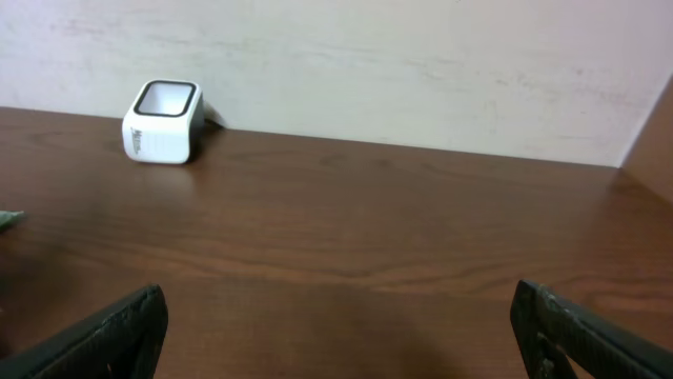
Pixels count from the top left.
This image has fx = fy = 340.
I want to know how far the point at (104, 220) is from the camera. 365 millimetres
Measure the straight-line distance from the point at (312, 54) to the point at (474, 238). 367 millimetres
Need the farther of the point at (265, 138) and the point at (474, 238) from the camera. The point at (265, 138)
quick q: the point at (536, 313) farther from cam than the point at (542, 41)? No
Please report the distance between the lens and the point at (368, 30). 526 millimetres
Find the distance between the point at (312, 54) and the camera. 545 millimetres
